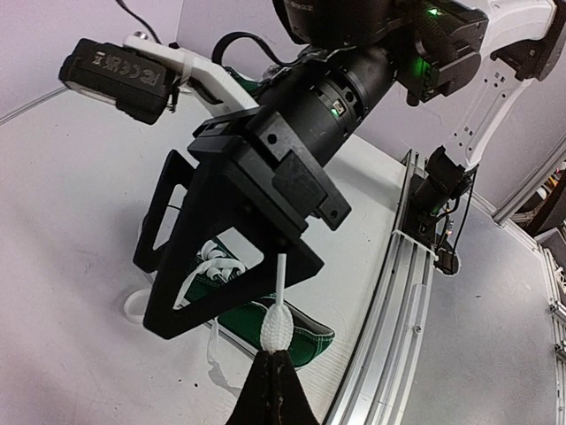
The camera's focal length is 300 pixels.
Where along the depth axis is the spot at (44,125), counting from the camera (m)? Format: JSON
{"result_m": 0.425}
Where along the depth axis is the spot at (146,331), counting from the camera (m)? Format: JSON
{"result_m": 0.286}
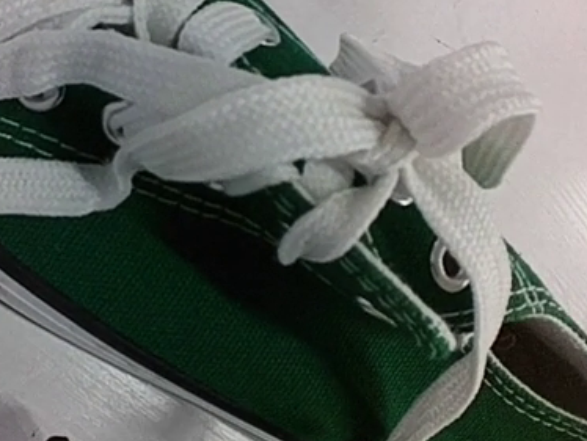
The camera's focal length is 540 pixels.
Where along the depth axis is the spot at (11,167), counting from the camera (m)? Format: JSON
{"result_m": 0.077}
Where along the depth axis is the spot at (492,302), counting from the camera (m)? Format: JSON
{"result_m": 0.080}
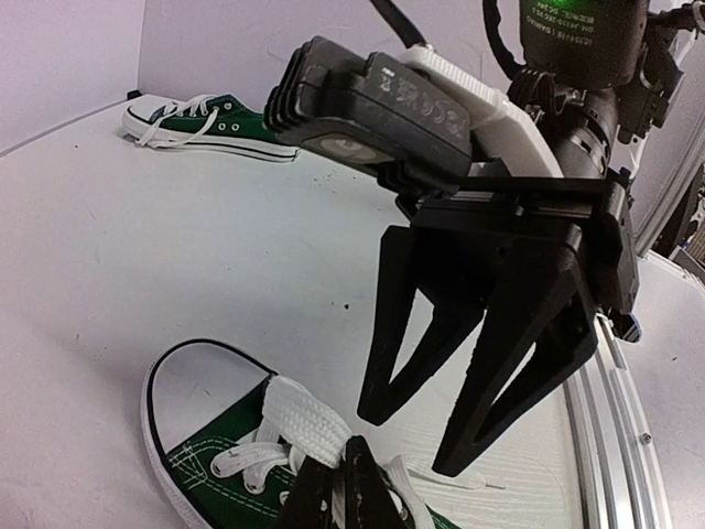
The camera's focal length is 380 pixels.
Where along the depth axis is the spot at (359,36), counting from the camera (m)? Format: JSON
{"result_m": 0.533}
Where along the depth axis is the spot at (69,401), counting from the camera (m)? Format: JSON
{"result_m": 0.173}
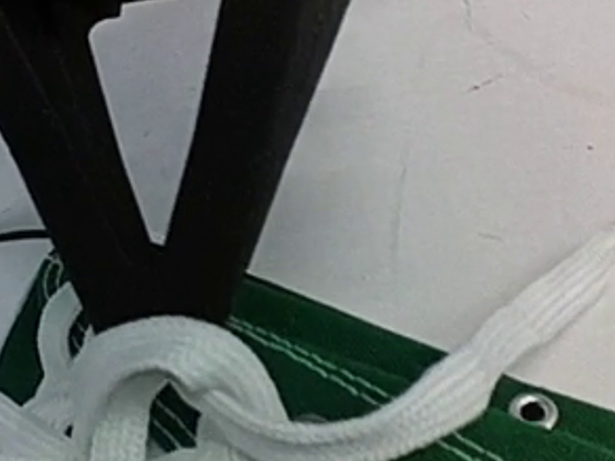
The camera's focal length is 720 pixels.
Where along the depth axis is the spot at (365,259), counting from the camera (m)? Format: JSON
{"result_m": 0.186}
Where along the depth axis is the spot at (260,129), counting from the camera (m)? Format: JSON
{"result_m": 0.089}
